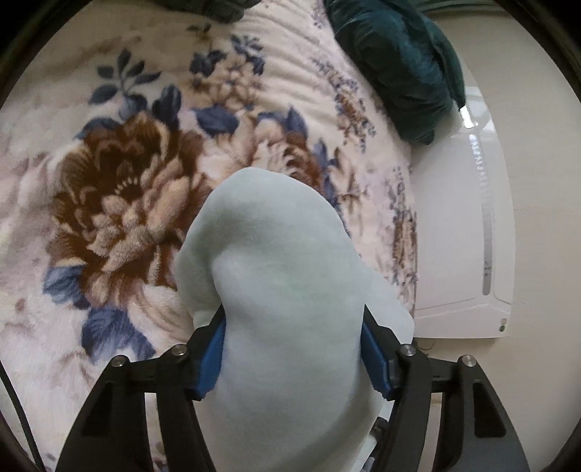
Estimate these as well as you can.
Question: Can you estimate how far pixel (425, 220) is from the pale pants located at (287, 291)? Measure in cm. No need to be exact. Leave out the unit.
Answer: 88

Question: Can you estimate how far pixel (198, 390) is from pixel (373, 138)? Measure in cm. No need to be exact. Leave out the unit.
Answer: 53

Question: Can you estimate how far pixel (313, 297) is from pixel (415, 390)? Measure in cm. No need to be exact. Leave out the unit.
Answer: 6

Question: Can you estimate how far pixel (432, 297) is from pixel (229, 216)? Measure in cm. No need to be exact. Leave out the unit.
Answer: 92

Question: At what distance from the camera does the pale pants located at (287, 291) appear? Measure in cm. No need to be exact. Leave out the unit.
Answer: 9

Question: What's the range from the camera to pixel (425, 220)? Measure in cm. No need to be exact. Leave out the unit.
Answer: 77

